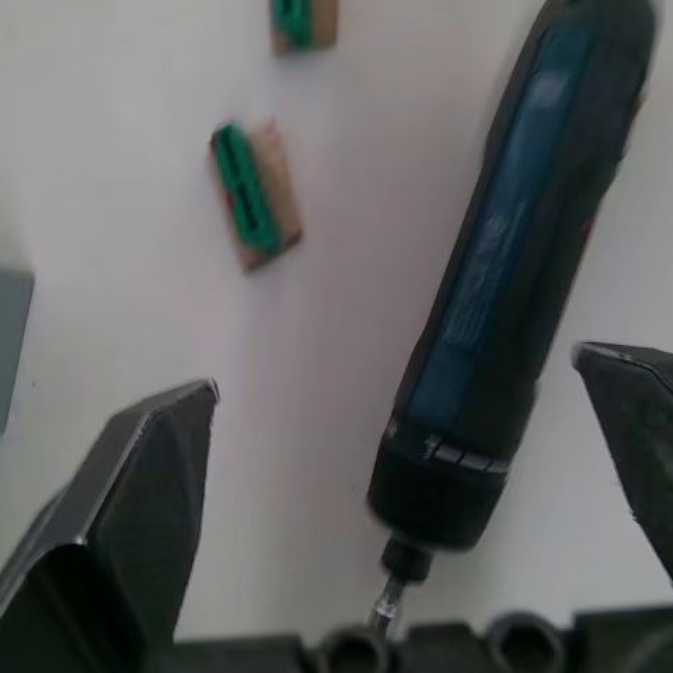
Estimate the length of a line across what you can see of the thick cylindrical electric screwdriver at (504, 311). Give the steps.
Actual size ≈ 3.1 cm
Edge pixels: (440, 289), (555, 329)
Size in pixels = √((555 - 440)² + (329 - 289)²) = 122 px
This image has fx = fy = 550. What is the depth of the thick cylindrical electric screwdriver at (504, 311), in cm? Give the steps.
Distance from the camera = focal length · actual size / size in pixels = 550 · 3.1 / 122 = 14.0 cm
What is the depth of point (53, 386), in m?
0.222
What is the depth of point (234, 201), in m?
0.196
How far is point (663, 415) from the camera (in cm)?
7.5
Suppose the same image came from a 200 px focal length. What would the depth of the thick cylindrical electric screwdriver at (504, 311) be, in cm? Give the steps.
Distance from the camera = focal length · actual size / size in pixels = 200 · 3.1 / 122 = 5.1 cm
